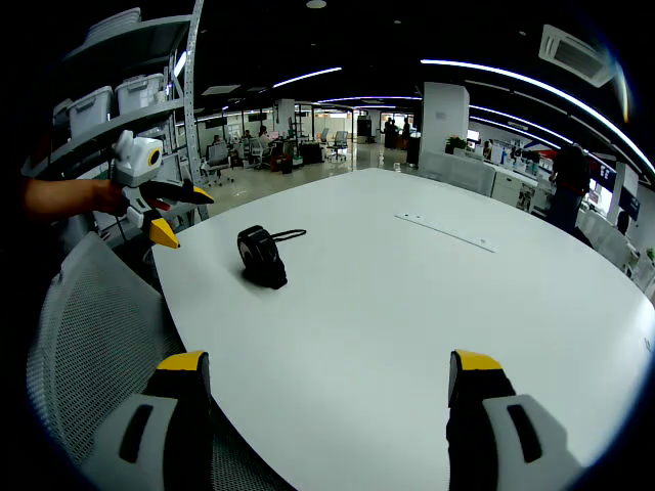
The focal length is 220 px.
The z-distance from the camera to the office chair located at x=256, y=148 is 455.7 centimetres.
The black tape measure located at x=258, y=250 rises 8.2 centimetres from the table.
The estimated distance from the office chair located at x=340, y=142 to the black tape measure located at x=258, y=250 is 584.9 centimetres.
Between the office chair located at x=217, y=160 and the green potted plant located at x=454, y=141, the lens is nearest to the green potted plant.
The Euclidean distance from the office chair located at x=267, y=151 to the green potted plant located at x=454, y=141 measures 409.0 centimetres.
